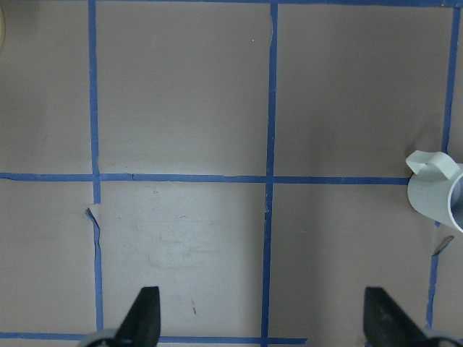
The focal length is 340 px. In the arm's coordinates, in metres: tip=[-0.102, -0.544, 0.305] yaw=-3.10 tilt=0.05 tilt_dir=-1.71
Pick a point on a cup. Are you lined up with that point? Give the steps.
Cup: pixel (437, 195)
Going straight down, the gripper lands at: (242, 202)
Error right in the image ≈ 0.225 m
Error up in the image ≈ 0.015 m
Image right, in the arm's axes = (cos(yaw), sin(yaw)) = (cos(-3.10), sin(-3.10)) = (-0.999, -0.042)
Image up, in the arm's axes = (-sin(yaw), cos(yaw)) = (0.042, -0.999)
Move = error right · image right + error up · image up = 0.225 · (-0.999, -0.042) + 0.015 · (0.042, -0.999) = (-0.224, -0.024) m
Goal = tip + move = (-0.102, -0.544) + (-0.224, -0.024) = (-0.326, -0.568) m
Length of the move = √((-0.224)² + (-0.024)²) = 0.225 m
Lined up (within 0.02 m)? 0.225 ≥ 0.02, so no
